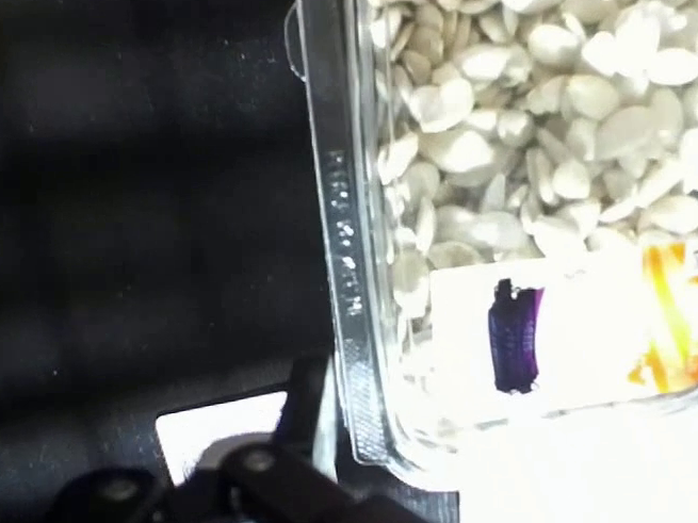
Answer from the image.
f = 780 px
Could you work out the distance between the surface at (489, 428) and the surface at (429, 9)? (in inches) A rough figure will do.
I get 6 in.
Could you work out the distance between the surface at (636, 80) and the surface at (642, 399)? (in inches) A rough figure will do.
I get 4 in.
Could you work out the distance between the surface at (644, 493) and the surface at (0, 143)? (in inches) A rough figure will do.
I get 12 in.
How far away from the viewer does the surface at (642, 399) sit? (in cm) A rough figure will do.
27 cm, roughly.
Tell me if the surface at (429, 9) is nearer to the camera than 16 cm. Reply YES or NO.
NO
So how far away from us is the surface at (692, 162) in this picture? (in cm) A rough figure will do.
Roughly 24 cm from the viewpoint.
